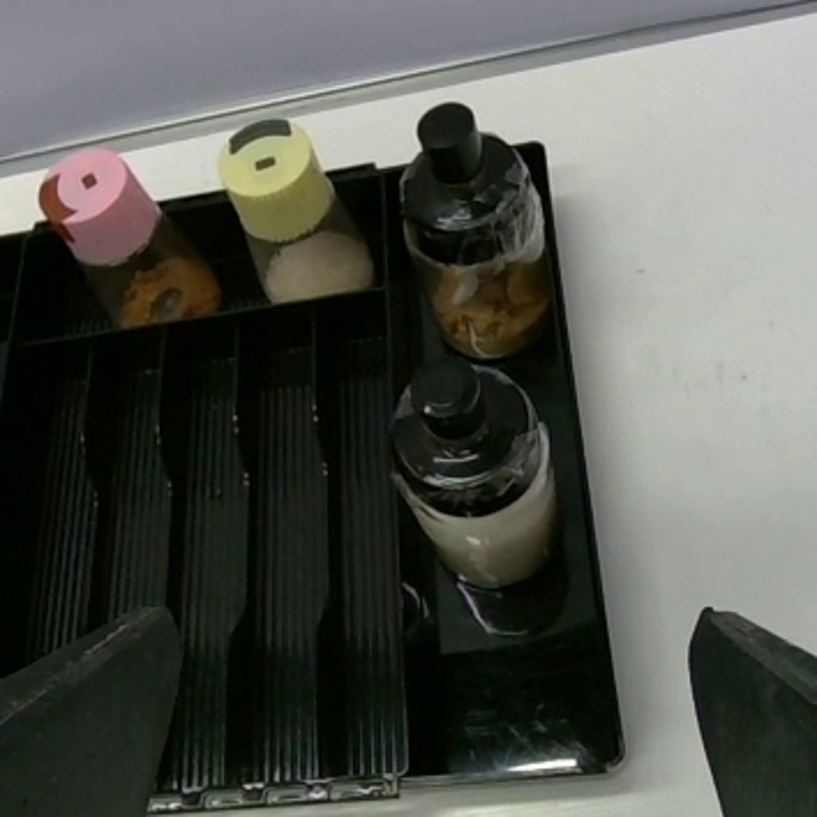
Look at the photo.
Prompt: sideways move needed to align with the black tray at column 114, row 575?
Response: 16.4 cm to the left

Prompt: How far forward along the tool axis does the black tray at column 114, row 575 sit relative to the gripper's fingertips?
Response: 19.6 cm

